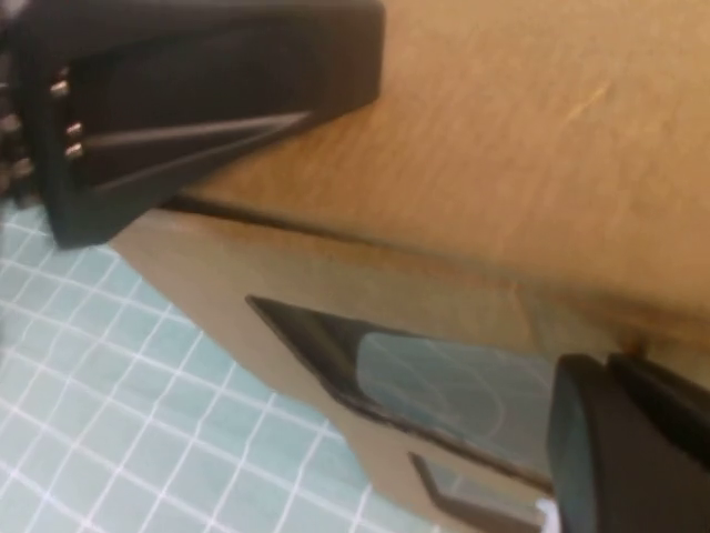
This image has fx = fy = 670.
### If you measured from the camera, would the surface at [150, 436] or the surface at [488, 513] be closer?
That's the surface at [488, 513].

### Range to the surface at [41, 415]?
Its depth is about 56.3cm.

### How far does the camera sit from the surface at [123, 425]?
Depth: 52.2cm.

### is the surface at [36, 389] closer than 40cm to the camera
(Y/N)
N

